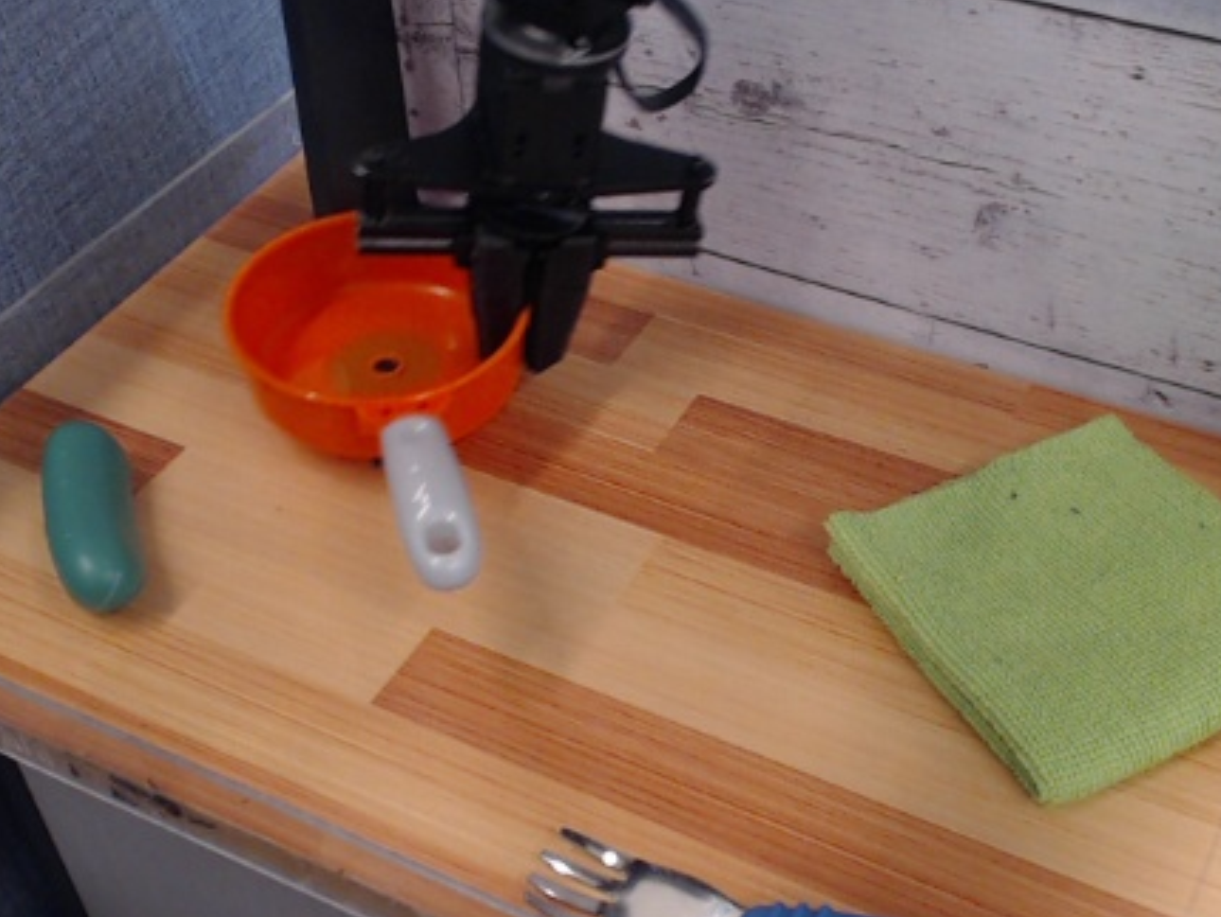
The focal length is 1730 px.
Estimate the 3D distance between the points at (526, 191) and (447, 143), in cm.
2.9
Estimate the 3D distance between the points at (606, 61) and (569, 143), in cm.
2.9
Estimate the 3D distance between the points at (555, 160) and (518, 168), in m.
0.010
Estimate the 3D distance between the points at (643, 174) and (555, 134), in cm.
3.4
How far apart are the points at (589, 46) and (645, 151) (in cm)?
5.8
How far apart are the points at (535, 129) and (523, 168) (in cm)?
1.3
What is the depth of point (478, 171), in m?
0.476
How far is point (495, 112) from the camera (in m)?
0.464
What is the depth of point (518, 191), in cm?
47.5
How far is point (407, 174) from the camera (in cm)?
47.0
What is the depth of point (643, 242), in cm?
50.5
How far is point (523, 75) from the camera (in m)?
0.451
